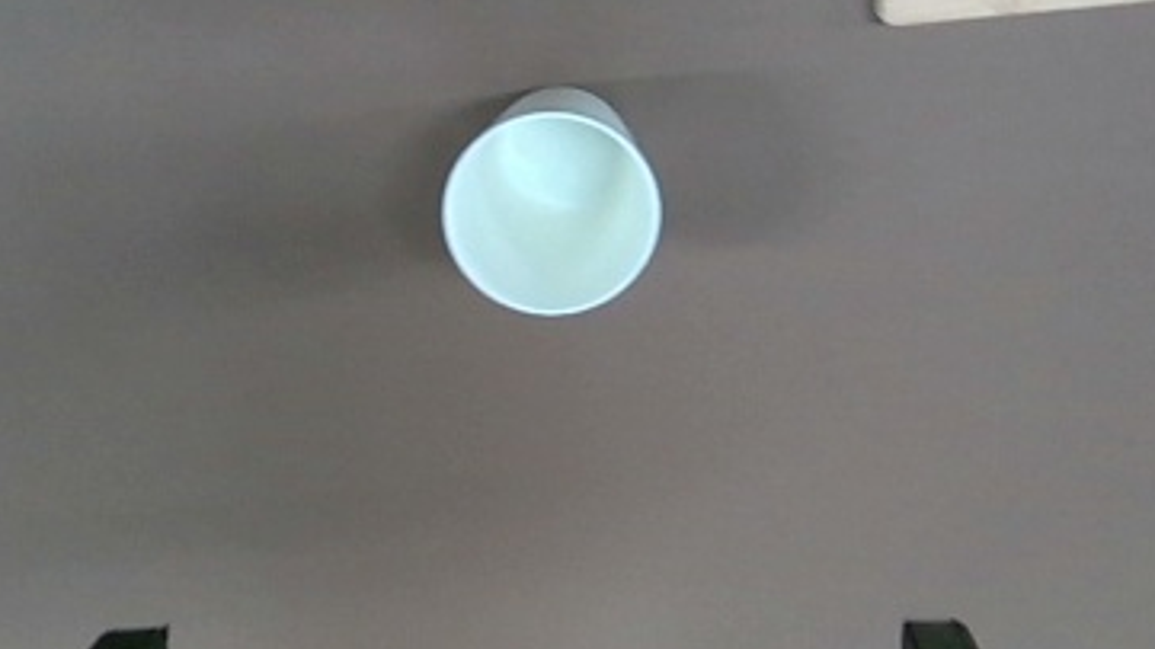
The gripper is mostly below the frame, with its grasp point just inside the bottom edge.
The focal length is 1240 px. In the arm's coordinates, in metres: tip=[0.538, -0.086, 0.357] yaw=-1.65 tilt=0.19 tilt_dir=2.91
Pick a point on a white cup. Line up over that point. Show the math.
White cup: pixel (551, 203)
Going straight down, the gripper lands at: (603, 108)
Gap right in the image ≈ -0.023 m
Gap up in the image ≈ -0.051 m
Image right, in the arm's axes = (cos(yaw), sin(yaw)) = (cos(-1.65), sin(-1.65)) = (-0.079, -0.997)
Image up, in the arm's axes = (-sin(yaw), cos(yaw)) = (0.997, -0.079)
Move = gap right · image right + gap up · image up = -0.023 · (-0.079, -0.997) + (-0.051) · (0.997, -0.079) = (-0.049, 0.027) m
New position = tip + move = (0.538, -0.086) + (-0.049, 0.027) = (0.489, -0.059) m
Distance to move = √((-0.049)² + 0.027²) = 0.056 m
Lined up already (within 0.02 m)? 0.056 ≥ 0.02, so no
